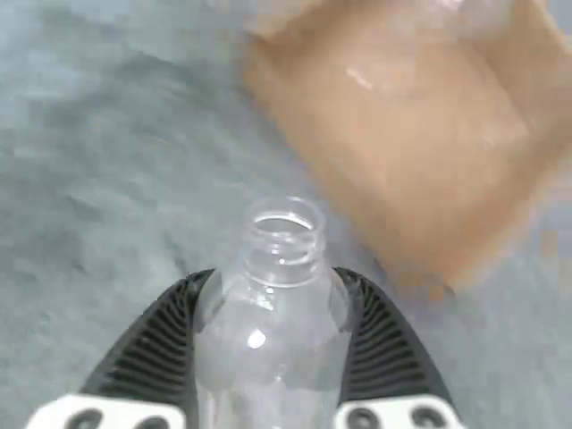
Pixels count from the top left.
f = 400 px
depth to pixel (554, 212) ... 0.280 m
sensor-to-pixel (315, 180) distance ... 0.240 m
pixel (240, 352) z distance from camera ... 0.118 m
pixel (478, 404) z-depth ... 0.250 m
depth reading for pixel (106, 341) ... 0.208 m
